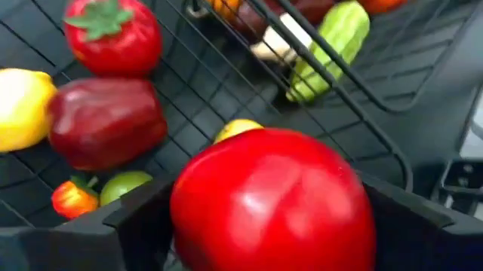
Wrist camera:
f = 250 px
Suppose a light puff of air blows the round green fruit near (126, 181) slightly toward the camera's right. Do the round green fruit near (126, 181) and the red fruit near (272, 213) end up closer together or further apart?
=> closer together
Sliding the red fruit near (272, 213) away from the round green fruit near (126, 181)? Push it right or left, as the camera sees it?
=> right
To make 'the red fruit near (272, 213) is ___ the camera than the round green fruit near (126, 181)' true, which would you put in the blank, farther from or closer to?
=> closer to
